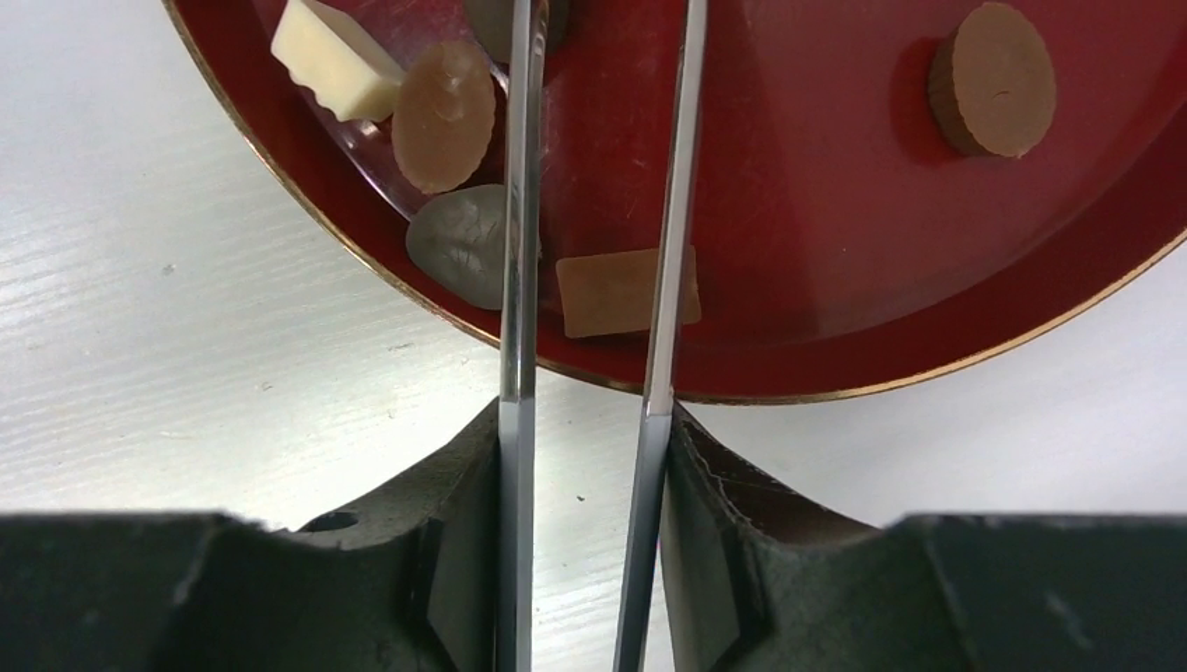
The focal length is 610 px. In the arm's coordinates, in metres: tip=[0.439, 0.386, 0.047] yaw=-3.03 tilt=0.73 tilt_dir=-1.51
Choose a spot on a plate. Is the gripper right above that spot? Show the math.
Plate: at (896, 255)
Going straight down, the gripper lands at: (580, 375)
Error right in the picture ~ 0.091 m
Error up in the picture ~ 0.036 m
Picture right, in the arm's axes = (cos(yaw), sin(yaw)) = (cos(-3.03), sin(-3.03)) = (-0.994, -0.111)
Picture up, in the arm's axes = (-sin(yaw), cos(yaw)) = (0.111, -0.994)
Move = error right * picture right + error up * picture up = 0.091 * (-0.994, -0.111) + 0.036 * (0.111, -0.994) = (-0.086, -0.046) m
New position = tip + move = (0.439, 0.386) + (-0.086, -0.046) = (0.353, 0.340) m
Distance to move = sqrt((-0.086)**2 + (-0.046)**2) = 0.098 m
Lined up (within 0.02 m)? 0.098 >= 0.02, so no
